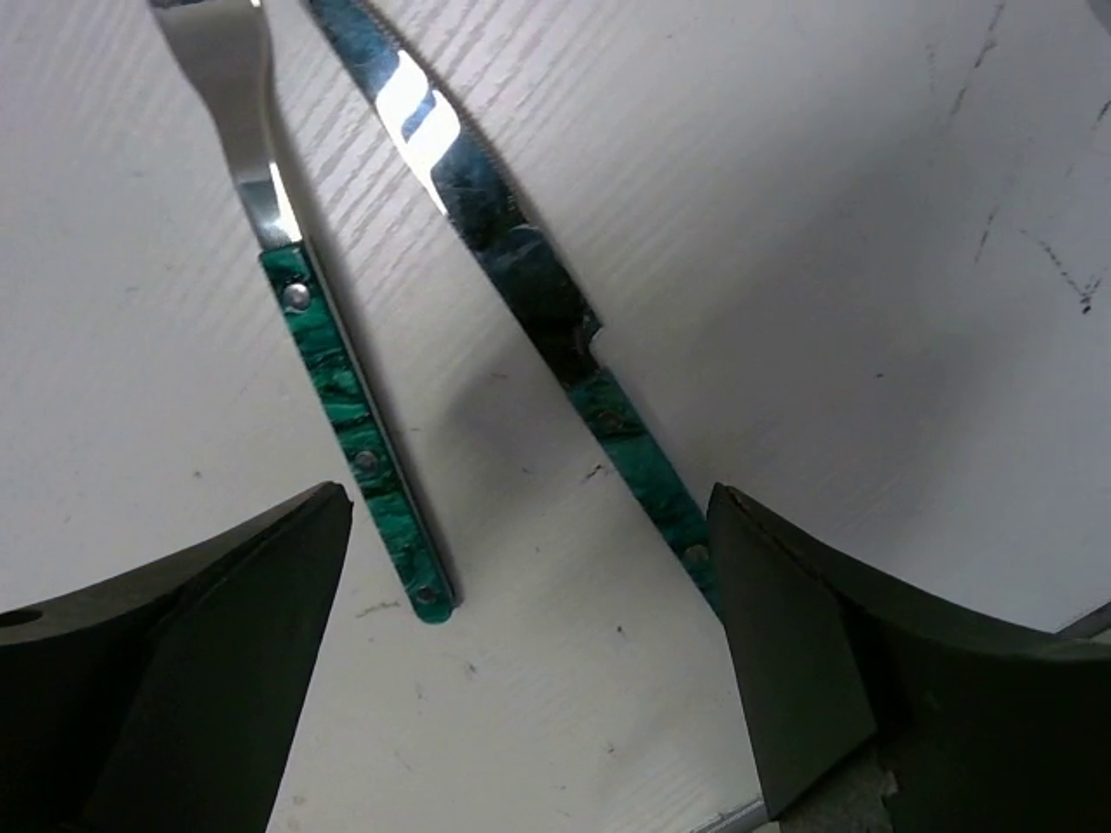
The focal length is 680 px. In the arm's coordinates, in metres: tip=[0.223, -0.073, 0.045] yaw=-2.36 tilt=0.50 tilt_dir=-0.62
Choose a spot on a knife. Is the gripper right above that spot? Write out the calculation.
Knife: at (441, 148)
Where the gripper would land: (546, 436)
Offset right in the image ≈ -0.024 m
Offset up in the image ≈ 0.071 m
Image right, in the arm's axes = (cos(yaw), sin(yaw)) = (cos(-2.36), sin(-2.36)) = (-0.710, -0.704)
Image up, in the arm's axes = (-sin(yaw), cos(yaw)) = (0.704, -0.710)
Move = offset right × image right + offset up × image up = -0.024 × (-0.710, -0.704) + 0.071 × (0.704, -0.710) = (0.067, -0.034) m
Goal = tip + move = (0.223, -0.073) + (0.067, -0.034) = (0.290, -0.107) m
Distance to move = √(0.067² + (-0.034)²) = 0.075 m
Lined up (within 0.02 m)? 0.075 ≥ 0.02, so no
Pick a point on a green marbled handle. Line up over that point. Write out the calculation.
Green marbled handle: at (295, 282)
Where the gripper would land: (546, 436)
Offset right in the image ≈ -0.060 m
Offset up in the image ≈ 0.042 m
Image right, in the arm's axes = (cos(yaw), sin(yaw)) = (cos(-2.36), sin(-2.36)) = (-0.710, -0.704)
Image up, in the arm's axes = (-sin(yaw), cos(yaw)) = (0.704, -0.710)
Move = offset right × image right + offset up × image up = -0.060 × (-0.710, -0.704) + 0.042 × (0.704, -0.710) = (0.072, 0.012) m
Goal = tip + move = (0.223, -0.073) + (0.072, 0.012) = (0.295, -0.061) m
Distance to move = √(0.072² + 0.012²) = 0.073 m
Lined up before the move (within 0.02 m)? 0.073 ≥ 0.02, so no
